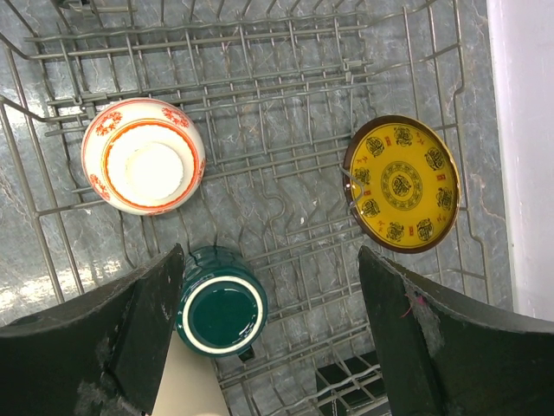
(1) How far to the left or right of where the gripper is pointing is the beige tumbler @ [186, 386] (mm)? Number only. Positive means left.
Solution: +71
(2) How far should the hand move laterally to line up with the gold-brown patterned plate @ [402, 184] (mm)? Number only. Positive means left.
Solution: -142
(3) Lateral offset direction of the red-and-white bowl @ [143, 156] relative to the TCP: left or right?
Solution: left
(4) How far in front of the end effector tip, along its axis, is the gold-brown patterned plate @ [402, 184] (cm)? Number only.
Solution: 17.8
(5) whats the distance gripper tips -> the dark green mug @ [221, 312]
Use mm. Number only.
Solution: 163
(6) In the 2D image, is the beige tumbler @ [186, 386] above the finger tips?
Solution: no
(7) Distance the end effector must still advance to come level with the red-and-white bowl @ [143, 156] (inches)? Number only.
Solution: 5.3
